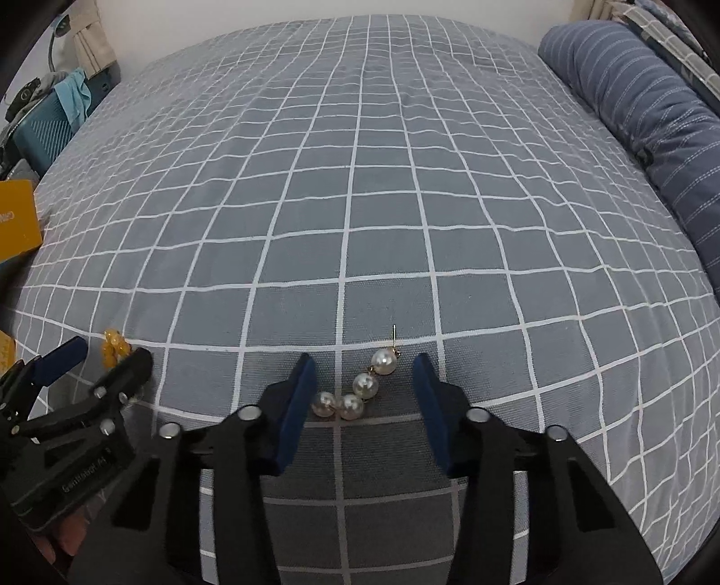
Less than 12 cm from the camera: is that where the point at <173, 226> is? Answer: no
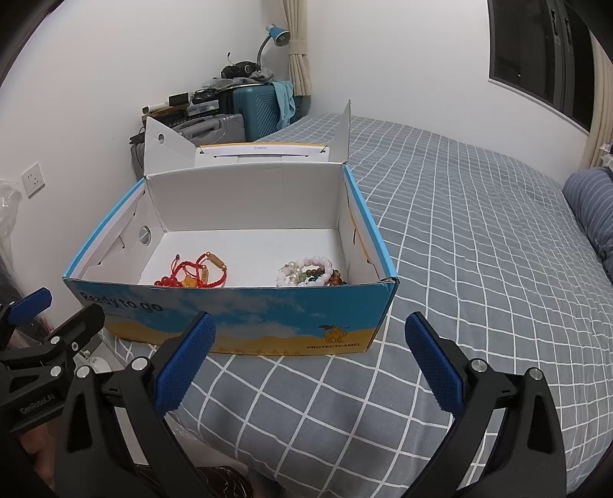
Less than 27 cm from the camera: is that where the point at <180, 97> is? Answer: no
